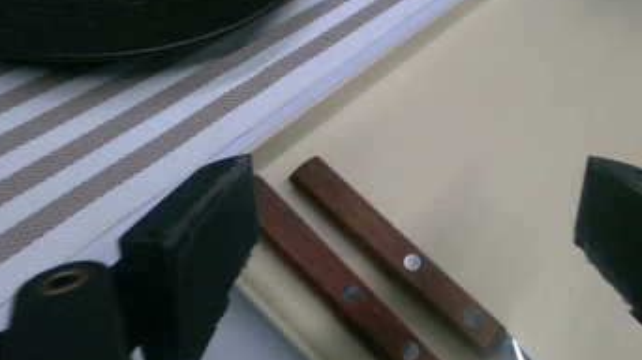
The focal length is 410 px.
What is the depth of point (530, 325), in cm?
15.3
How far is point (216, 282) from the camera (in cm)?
7.3
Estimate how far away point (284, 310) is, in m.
0.143
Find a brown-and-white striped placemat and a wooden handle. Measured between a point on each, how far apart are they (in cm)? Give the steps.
Brown-and-white striped placemat: pixel (100, 132), depth: about 18.0 cm
Wooden handle: pixel (312, 177), depth: about 16.5 cm
Gap across the image: about 9.9 cm
Depth gap = 18.0 - 16.5 = 1.5 cm
Distance = sqrt(gap across the image^2 + depth gap^2) = sqrt(9.9^2 + 1.5^2) = 10.0 cm
